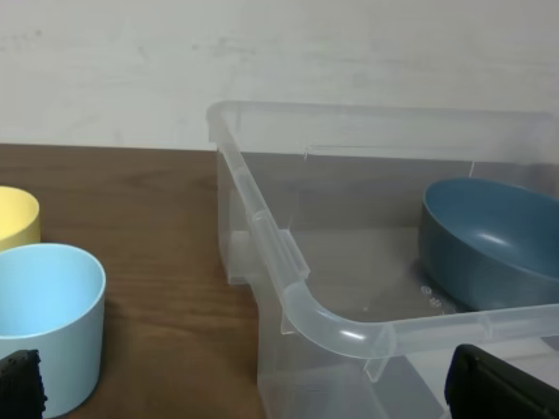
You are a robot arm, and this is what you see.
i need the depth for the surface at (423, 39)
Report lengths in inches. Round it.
23
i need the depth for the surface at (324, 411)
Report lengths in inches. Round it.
8
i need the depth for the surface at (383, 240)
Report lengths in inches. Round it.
18
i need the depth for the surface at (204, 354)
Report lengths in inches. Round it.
12
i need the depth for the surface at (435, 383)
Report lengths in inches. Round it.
7
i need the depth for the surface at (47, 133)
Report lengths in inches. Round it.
22
